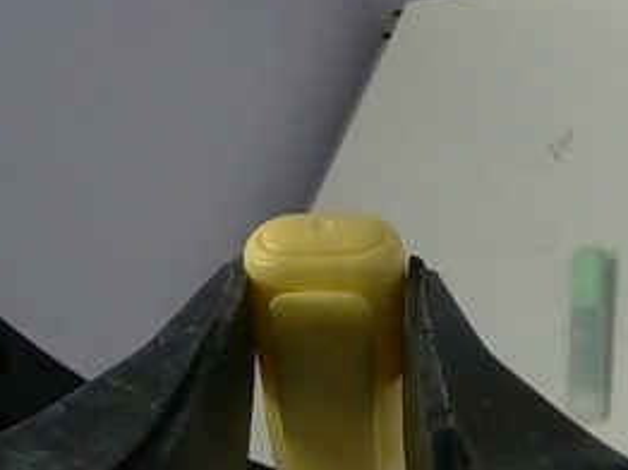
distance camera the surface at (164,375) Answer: 102 millimetres
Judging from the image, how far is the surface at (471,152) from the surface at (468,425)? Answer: 705 millimetres
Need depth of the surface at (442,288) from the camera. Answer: 137 millimetres
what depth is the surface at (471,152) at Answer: 776 millimetres
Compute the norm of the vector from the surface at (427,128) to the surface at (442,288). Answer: 704 millimetres
